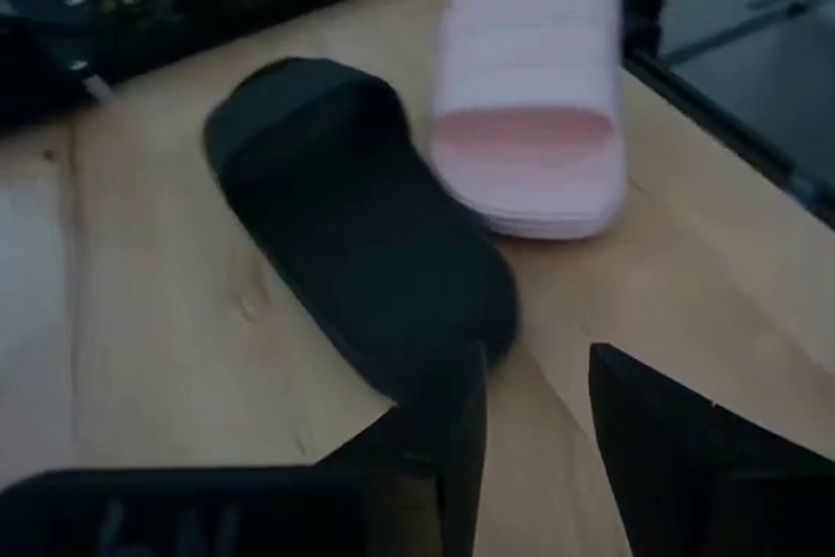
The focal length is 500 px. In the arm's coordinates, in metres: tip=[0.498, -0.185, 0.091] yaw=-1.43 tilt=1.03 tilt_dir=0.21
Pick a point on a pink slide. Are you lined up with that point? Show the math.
Pink slide: at (526, 133)
Going straight down, the gripper lands at: (553, 497)
Gap right in the picture ~ 0.000 m
Gap up in the picture ~ 0.156 m
Picture right, in the arm's axes = (cos(yaw), sin(yaw)) = (cos(-1.43), sin(-1.43)) = (0.140, -0.990)
Picture up, in the arm's axes = (-sin(yaw), cos(yaw)) = (0.990, 0.140)
Move = gap right * picture right + gap up * picture up = 0.000 * (0.140, -0.990) + 0.156 * (0.990, 0.140) = (0.154, 0.022) m
New position = tip + move = (0.498, -0.185) + (0.154, 0.022) = (0.652, -0.163) m
Length of the move = sqrt(0.154**2 + 0.022**2) = 0.156 m
Lined up (within 0.02 m)? 0.156 >= 0.02, so no
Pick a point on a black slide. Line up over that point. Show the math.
Black slide: at (385, 257)
Going straight down, the gripper lands at: (553, 497)
Gap right in the picture ~ -0.067 m
Gap up in the picture ~ 0.097 m
Picture right, in the arm's axes = (cos(yaw), sin(yaw)) = (cos(-1.43), sin(-1.43)) = (0.140, -0.990)
Picture up, in the arm's axes = (-sin(yaw), cos(yaw)) = (0.990, 0.140)
Move = gap right * picture right + gap up * picture up = -0.067 * (0.140, -0.990) + 0.097 * (0.990, 0.140) = (0.087, 0.080) m
New position = tip + move = (0.498, -0.185) + (0.087, 0.080) = (0.585, -0.105) m
Length of the move = sqrt(0.087**2 + 0.080**2) = 0.118 m
Already lined up (within 0.02 m)? 0.118 >= 0.02, so no
